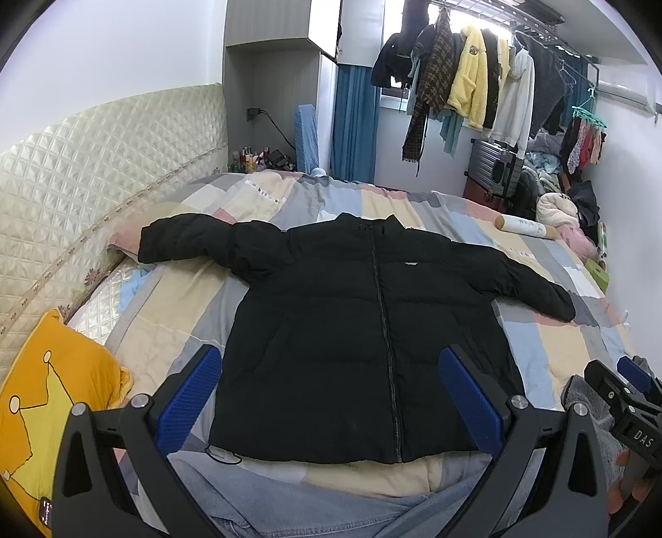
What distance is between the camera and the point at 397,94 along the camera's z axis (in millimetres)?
1851

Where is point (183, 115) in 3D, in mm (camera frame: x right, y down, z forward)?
(-597, -623, 784)

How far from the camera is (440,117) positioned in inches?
62.95

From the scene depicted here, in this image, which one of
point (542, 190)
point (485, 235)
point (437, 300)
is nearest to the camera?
point (437, 300)

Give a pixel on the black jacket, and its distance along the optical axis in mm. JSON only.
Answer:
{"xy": [353, 331], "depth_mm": 452}

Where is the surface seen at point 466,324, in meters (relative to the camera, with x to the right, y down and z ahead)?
(0.292, 0.118, 0.493)

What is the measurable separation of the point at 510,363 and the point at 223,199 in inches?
36.60

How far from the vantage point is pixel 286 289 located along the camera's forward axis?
0.538 metres

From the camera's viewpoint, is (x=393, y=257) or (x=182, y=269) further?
(x=393, y=257)

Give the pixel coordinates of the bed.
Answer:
(550, 344)

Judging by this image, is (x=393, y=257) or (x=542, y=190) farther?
(x=542, y=190)

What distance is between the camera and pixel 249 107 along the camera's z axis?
4.366 feet

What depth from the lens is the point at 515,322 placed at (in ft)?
1.726

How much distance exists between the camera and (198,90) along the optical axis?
2.686 ft

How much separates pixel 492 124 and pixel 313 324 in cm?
142.0

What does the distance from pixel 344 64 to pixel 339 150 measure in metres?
0.818

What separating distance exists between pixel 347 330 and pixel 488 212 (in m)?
1.023

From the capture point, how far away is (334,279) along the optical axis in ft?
1.875

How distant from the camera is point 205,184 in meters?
0.857
